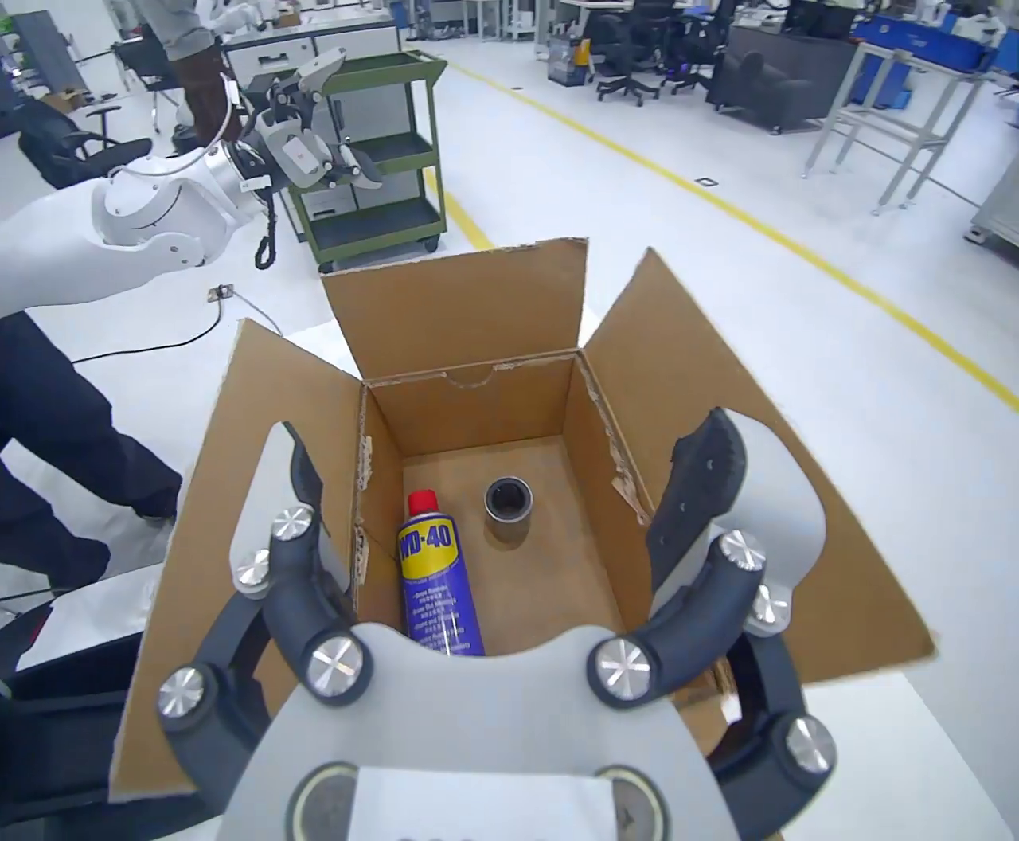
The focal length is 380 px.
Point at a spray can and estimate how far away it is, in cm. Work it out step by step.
Location: (436, 588)
Endpoints: (404, 582), (465, 570)
Size in pixels = √((465 − 404)² + (582 − 570)²) = 62 px
Actual size ≈ 5.9 cm
Distance = focal length × actual size / size in pixels = 380 × 5.9 / 62 = 36.2 cm
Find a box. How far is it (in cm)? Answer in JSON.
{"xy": [479, 384], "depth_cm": 41.2}
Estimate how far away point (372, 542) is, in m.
0.326
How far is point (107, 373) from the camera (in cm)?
141.7
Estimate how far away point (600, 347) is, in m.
0.363
